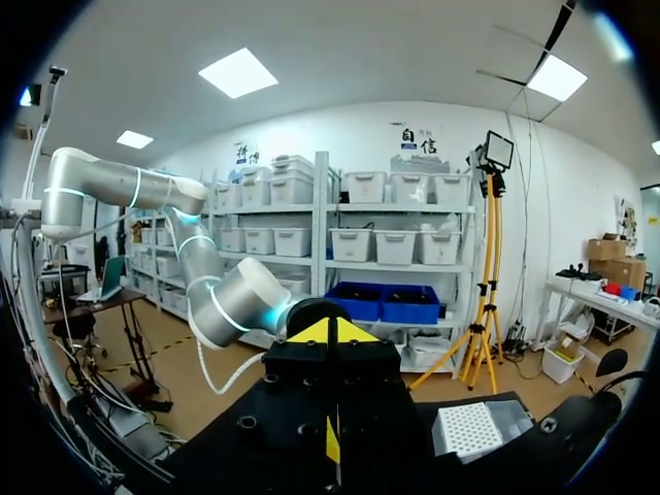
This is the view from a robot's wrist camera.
- Report the depth value at the surface at (468, 220). Answer in feet.
- Its depth is about 5.1 feet.
- Report the depth value at the surface at (421, 70). Answer in feet.
- Its depth is about 4.6 feet.
- Report the depth value at the surface at (161, 162). Answer in feet.
- Its depth is about 10.1 feet.
- Report the depth value at the surface at (475, 182). Answer in feet.
- Its depth is about 4.3 feet.
- Report the depth value at the surface at (183, 381). Answer in feet.
- Its depth is about 3.7 feet.
